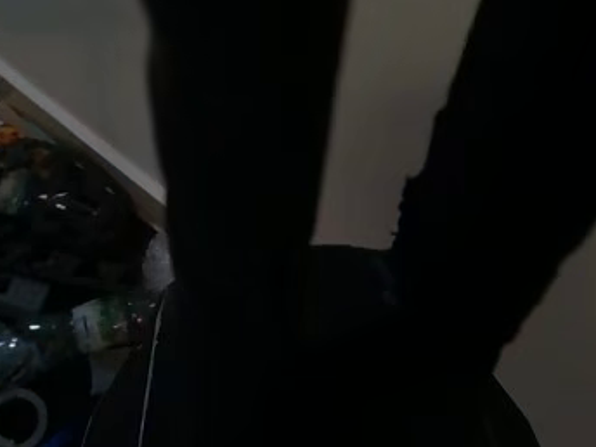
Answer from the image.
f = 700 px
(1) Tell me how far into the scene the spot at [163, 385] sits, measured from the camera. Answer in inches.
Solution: 2.9
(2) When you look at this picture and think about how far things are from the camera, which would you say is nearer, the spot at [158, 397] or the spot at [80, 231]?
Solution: spot at [158, 397]
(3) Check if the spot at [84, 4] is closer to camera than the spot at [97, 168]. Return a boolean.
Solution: True
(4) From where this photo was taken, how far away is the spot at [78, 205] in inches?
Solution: 16.9
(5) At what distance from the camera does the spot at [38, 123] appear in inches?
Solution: 17.9
